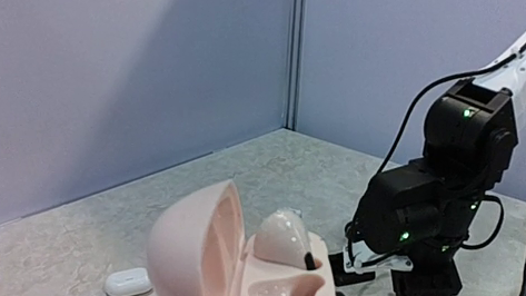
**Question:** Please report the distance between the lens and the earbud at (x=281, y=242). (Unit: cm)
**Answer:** 8.3 cm

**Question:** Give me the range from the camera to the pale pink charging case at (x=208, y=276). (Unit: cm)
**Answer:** 6.7 cm

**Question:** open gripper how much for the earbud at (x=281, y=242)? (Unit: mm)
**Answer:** 12 mm

